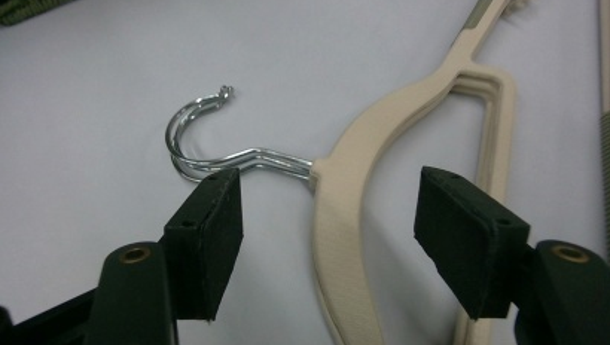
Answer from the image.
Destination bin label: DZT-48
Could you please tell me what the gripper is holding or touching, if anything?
The gripper's fingers are open and do not appear to be holding anything.
please estimate depth for the chrome hook located at (173, 134)
~6.6 inches
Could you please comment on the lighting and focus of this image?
The lighting is soft and a little dim, and the image is slightly grainy and soft in focus.
How far do you reckon point (15, 156) is from the chrome hook located at (173, 134)?
~3.4 inches
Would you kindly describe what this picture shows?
Two black gripper fingers are spread open over beige clothes hangers with shiny metal hooks, lying on a pale surface.
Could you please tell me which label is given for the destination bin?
The destination bin label is DZT-48.
Say the depth of point (537, 335).
~2.3 inches
